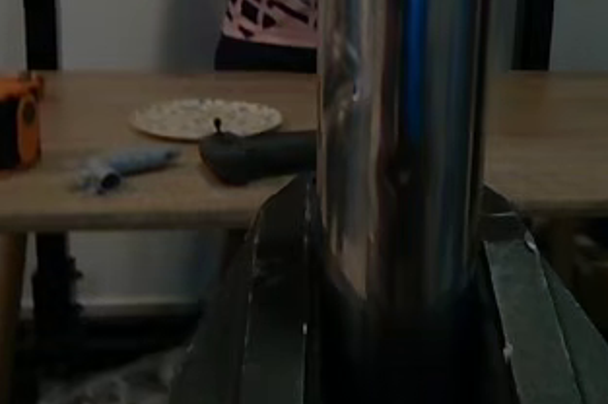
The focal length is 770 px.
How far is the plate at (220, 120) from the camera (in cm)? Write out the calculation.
Physical size ~ 16.4 cm
Edges: (131, 120), (280, 120)
Apparent size = 280 - 131 = 149 px
Distance from the camera = focal length * physical size / apparent size = 770 * 16.4 / 149 = 84.8 cm
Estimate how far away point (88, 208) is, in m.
0.62
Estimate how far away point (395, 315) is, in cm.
7.2
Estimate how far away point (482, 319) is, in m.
0.07
